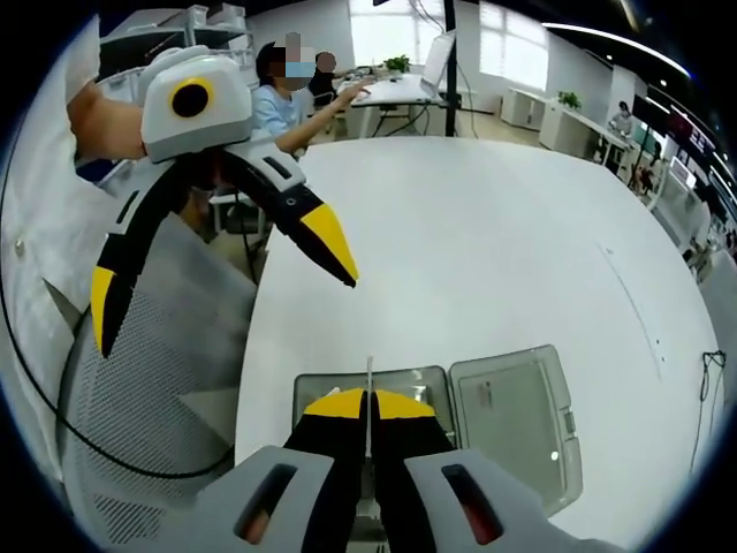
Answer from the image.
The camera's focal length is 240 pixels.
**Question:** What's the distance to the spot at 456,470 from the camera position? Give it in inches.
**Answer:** 2.0

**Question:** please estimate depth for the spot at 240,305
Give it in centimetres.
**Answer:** 26.1

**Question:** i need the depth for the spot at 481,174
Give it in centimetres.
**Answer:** 43.2

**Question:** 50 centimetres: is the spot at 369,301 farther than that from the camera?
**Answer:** no

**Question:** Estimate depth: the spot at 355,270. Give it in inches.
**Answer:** 5.2

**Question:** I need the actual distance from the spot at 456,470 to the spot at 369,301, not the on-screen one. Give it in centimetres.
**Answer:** 21.7

